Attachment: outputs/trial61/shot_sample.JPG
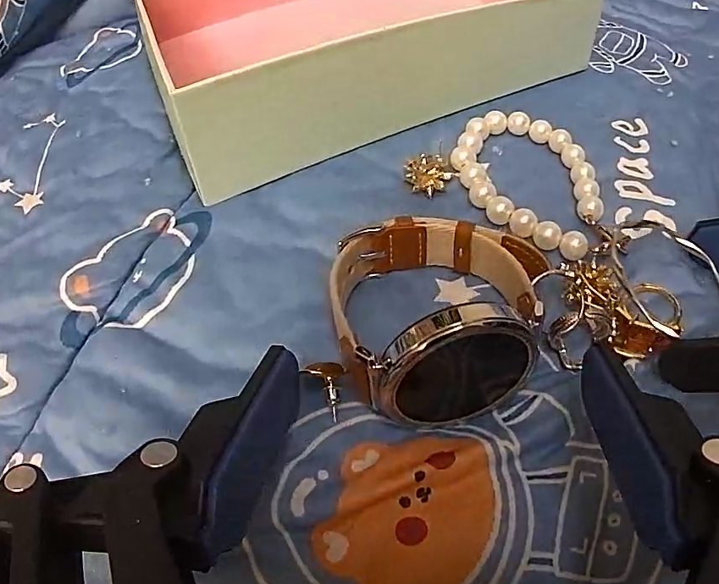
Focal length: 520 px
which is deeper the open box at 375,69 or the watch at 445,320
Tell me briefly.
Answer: The open box.
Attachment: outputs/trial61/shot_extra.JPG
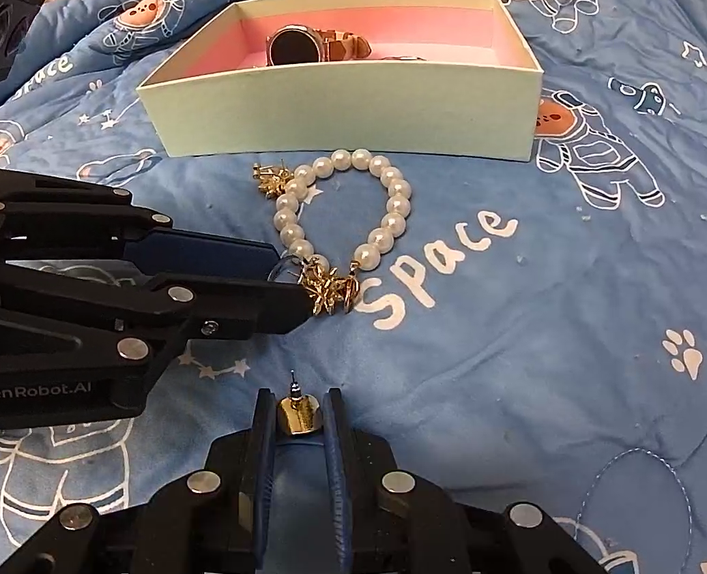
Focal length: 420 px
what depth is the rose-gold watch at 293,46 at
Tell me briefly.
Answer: 23.4 centimetres from the camera.
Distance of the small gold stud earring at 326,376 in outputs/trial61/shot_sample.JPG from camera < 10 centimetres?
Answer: No.
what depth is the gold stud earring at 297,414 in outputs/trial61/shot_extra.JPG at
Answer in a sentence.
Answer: The gold stud earring at 297,414 in outputs/trial61/shot_extra.JPG sits about 11.7 centimetres away.
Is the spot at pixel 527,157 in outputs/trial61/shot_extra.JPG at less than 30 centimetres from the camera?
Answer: Yes.
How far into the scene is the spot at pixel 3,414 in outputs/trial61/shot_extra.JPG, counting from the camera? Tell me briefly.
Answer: About 6.2 centimetres.
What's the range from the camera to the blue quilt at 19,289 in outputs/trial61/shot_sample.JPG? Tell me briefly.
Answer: Approximately 15.0 centimetres.
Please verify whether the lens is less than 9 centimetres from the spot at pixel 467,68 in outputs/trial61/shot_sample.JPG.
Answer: No.
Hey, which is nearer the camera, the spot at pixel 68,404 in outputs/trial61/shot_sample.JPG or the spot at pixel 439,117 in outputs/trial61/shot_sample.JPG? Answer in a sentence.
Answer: The nearer one is the spot at pixel 68,404 in outputs/trial61/shot_sample.JPG.
